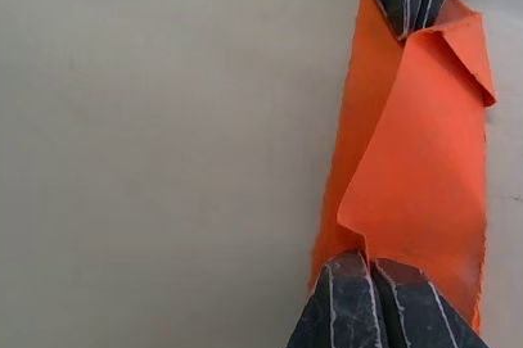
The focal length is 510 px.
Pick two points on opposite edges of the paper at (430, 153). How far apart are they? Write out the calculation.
Physical size ≈ 3.7 cm
Edge pixels: (337, 136), (485, 164)
Apparent size = √((485 - 337)² + (164 - 136)²) = 151 px
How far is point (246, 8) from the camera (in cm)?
13.4
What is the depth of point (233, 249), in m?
0.104
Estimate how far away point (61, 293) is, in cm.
9.2
